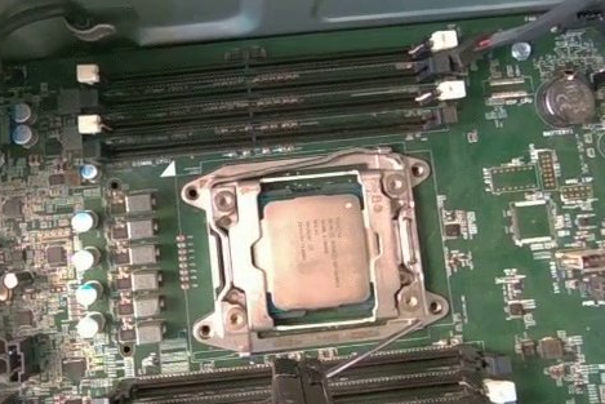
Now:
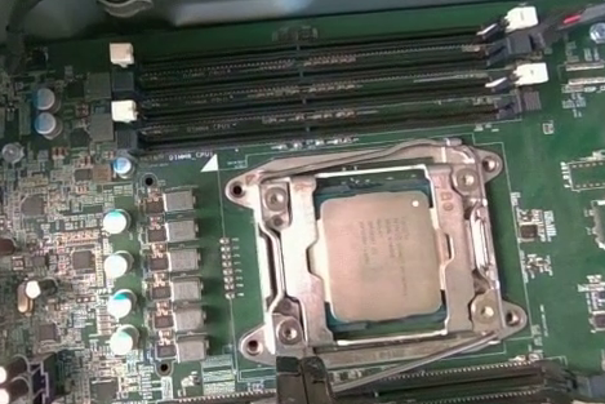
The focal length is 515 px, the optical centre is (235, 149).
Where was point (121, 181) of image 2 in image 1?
[90, 185]
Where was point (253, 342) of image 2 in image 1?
[205, 327]
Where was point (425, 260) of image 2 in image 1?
[356, 255]
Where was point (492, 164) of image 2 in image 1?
[421, 170]
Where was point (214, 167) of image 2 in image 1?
[172, 172]
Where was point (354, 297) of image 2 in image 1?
[292, 288]
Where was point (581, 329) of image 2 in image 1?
[497, 317]
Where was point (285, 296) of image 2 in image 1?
[232, 287]
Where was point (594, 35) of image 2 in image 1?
[515, 53]
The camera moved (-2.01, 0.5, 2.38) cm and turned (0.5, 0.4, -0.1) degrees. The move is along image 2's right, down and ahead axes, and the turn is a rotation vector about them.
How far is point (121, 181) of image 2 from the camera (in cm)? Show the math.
Same point in image 1: (90, 185)
Lens distortion: small
With the camera's turn undone = (90, 185) rotated by (-0.5, -0.4, 0.1) degrees = (86, 189)
Disparity in x = 86 - 121 = -35 px
Pixels from centre = 86 - 235 = -149 px
Depth = (focal length * move right - pixels from centre * move ahead) / disparity = (515 * (-2.01) - (-149) * 2.38) / (-35) = (-1035.15 - (-354.62)) / (-35) = -680.53 / (-35) = 19.4 cm
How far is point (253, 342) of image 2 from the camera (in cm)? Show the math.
Same point in image 1: (205, 327)
Lens distortion: small
With the camera's turn undone = (205, 327) rotated by (-0.5, -0.4, 0.1) degrees = (201, 332)
Disparity in x = 201 - 253 = -52 px
Pixels from centre = 201 - 235 = -34 px
Depth = (focal length * move right - pixels from centre * move ahead) / disparity = (515 * (-2.01) - (-34) * 2.38) / (-52) = (-1035.15 - (-80.92)) / (-52) = -954.23 / (-52) = 18.4 cm
